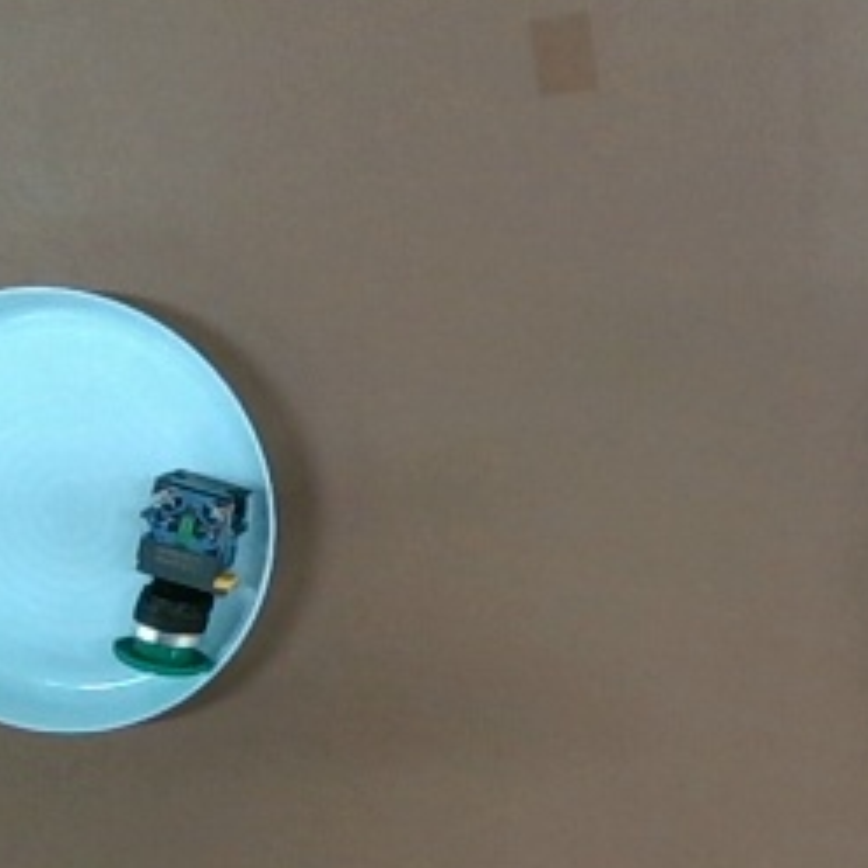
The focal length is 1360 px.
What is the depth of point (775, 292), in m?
0.540
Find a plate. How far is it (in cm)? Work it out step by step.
Pixel: (5, 435)
Edge pixels: (52, 288), (52, 729)
Size in pixels = 729 − 288 = 441 px
Actual size ≈ 18.5 cm
Depth = focal length × actual size / size in pixels = 1360 × 18.5 / 441 = 57.1 cm
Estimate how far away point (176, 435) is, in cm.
55.9
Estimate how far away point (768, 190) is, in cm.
53.4
